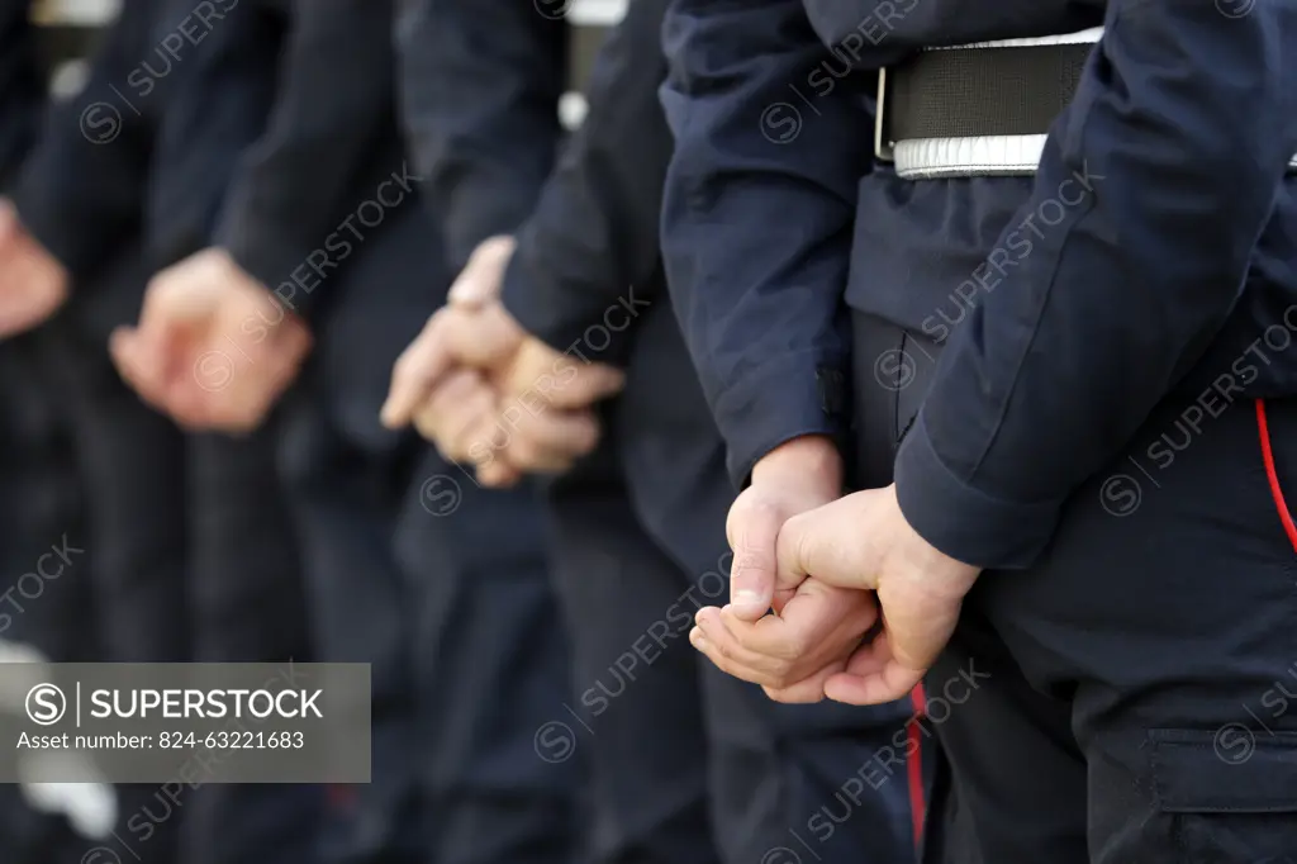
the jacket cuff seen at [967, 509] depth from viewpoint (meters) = 1.7
